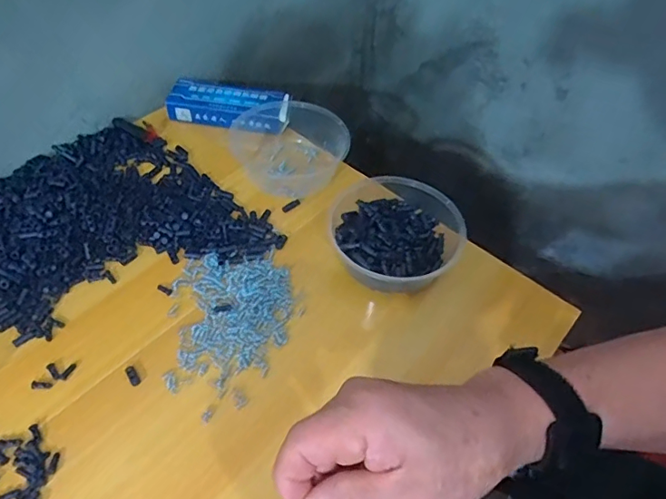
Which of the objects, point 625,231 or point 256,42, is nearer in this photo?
point 256,42

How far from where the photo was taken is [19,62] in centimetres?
56.1

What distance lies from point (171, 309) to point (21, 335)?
0.14 metres

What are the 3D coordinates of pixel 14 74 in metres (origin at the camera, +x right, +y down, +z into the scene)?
(-0.351, -0.192, 0.564)

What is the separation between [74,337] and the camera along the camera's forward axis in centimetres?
48.9

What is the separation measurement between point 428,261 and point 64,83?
46.8 cm

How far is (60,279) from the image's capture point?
517 millimetres

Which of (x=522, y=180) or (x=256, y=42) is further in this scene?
(x=522, y=180)

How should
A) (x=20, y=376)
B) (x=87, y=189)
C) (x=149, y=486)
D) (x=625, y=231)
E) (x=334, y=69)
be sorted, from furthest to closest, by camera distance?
(x=334, y=69) > (x=625, y=231) > (x=87, y=189) > (x=20, y=376) > (x=149, y=486)

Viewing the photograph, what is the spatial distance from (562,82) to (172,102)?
1.837 feet

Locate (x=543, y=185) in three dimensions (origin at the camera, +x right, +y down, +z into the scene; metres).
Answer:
(0.378, -0.115, 0.920)

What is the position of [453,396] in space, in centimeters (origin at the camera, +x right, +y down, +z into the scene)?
(6.4, 7.7, 27.1)

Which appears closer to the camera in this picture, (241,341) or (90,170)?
(241,341)

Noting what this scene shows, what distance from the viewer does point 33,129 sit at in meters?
0.60

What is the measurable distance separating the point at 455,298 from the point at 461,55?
496 millimetres

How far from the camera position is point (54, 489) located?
40.7cm

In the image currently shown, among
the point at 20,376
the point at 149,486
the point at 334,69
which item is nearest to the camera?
the point at 149,486

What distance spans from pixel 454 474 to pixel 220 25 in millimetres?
677

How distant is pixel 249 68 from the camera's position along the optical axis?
81.3cm

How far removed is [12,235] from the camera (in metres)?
0.53

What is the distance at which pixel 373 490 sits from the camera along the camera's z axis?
0.25 m

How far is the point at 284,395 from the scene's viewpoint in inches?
18.32

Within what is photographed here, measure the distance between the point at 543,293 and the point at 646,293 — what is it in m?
0.49
